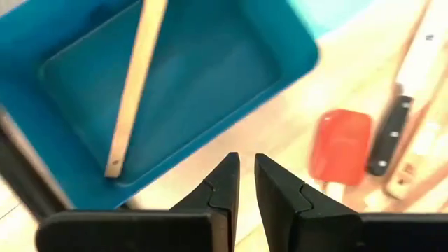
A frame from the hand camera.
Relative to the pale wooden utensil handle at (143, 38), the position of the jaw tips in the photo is lower.
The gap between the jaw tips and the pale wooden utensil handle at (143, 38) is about 6 in.
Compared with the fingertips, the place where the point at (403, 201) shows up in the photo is lower.
